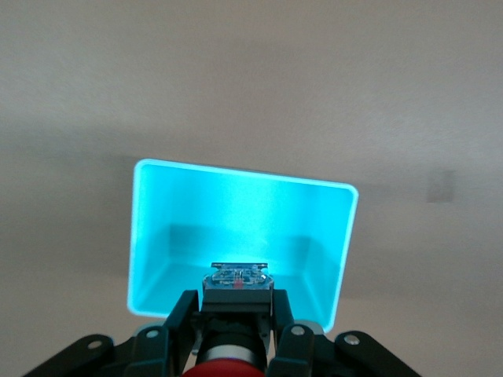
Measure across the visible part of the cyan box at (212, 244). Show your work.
Real size ≈ 14.5 cm
Edges: (131, 235), (345, 259)
Size in the image = √((345 − 131)² + (259 − 235)²) = 215 px
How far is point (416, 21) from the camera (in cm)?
24.7
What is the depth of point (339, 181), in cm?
27.0
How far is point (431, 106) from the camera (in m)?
0.259
